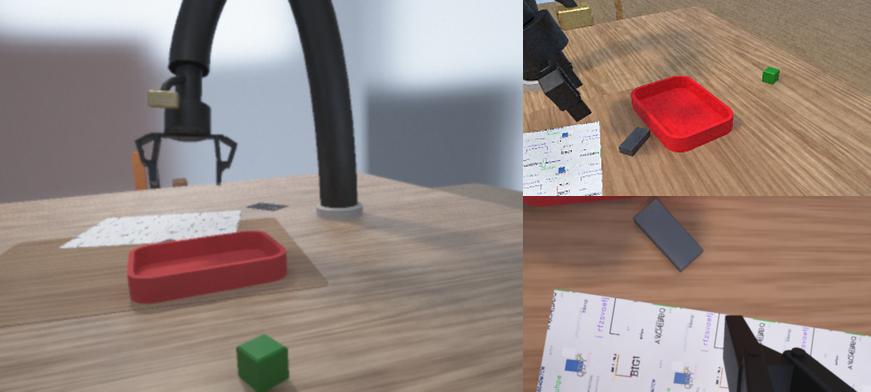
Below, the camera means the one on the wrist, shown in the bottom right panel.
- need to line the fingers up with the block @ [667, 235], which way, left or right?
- right
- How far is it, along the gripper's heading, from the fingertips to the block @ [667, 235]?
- 101 mm
